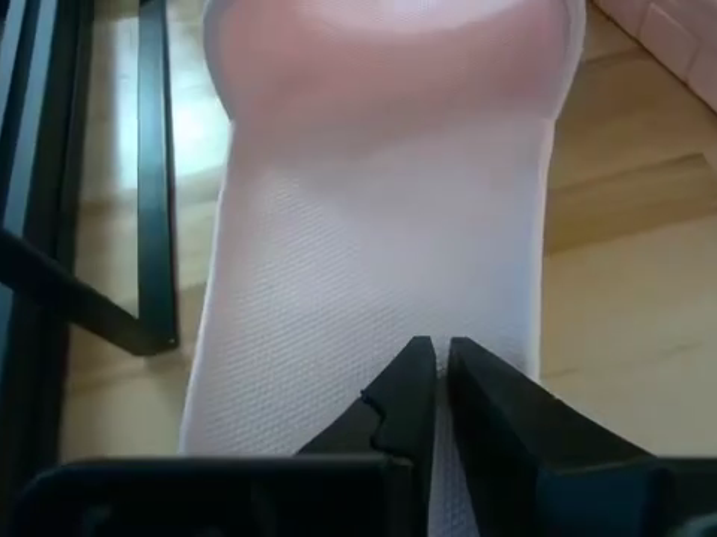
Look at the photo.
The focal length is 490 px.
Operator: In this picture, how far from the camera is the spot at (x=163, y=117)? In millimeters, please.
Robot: 181 mm
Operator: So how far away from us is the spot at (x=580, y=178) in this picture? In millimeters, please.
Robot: 148 mm
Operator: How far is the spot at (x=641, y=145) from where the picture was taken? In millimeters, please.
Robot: 150 mm
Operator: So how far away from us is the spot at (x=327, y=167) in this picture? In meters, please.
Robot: 0.142 m
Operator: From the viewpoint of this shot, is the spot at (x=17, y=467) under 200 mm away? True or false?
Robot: True
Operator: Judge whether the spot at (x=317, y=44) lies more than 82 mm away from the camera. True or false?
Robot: True
